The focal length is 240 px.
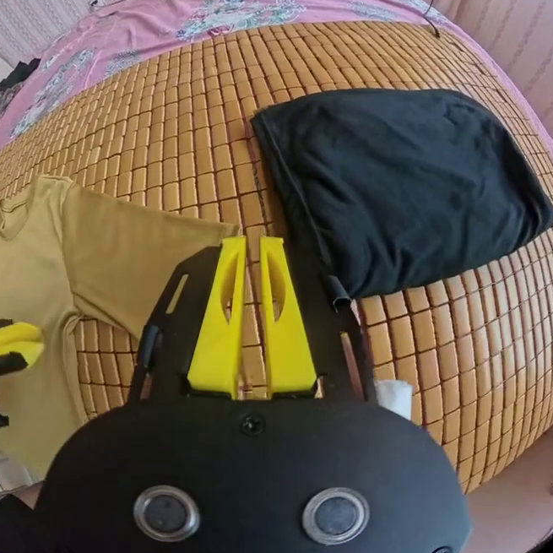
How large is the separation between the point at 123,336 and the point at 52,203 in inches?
10.18

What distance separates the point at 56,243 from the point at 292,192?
330 mm

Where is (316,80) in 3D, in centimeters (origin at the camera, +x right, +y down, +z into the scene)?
(6.2, -26.4, 25.1)

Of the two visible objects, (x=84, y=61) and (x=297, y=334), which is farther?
(x=84, y=61)

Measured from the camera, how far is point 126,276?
22.5cm

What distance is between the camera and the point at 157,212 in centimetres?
23.5

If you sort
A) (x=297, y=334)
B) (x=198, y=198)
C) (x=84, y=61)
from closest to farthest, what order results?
(x=297, y=334), (x=198, y=198), (x=84, y=61)

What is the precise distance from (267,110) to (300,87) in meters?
0.081

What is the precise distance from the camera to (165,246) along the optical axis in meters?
0.229

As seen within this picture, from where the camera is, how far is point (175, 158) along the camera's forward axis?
245 millimetres

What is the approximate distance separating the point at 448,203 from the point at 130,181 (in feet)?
1.196

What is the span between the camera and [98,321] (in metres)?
0.217

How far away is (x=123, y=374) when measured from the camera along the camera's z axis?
20.9 centimetres

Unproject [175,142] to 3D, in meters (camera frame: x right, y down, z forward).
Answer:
(-0.128, -0.168, 0.249)

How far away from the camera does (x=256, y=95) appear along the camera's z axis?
9.90 inches

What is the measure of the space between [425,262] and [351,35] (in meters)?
0.418

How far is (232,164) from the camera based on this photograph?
0.788 feet

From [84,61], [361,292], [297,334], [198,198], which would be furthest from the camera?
[84,61]

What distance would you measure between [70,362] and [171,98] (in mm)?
393

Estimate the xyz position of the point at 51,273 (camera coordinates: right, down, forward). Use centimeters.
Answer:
(-30.8, 1.0, 23.4)

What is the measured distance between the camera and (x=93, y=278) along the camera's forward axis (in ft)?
0.745

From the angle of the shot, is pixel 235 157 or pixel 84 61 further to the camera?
pixel 84 61

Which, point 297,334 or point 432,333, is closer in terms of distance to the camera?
point 297,334
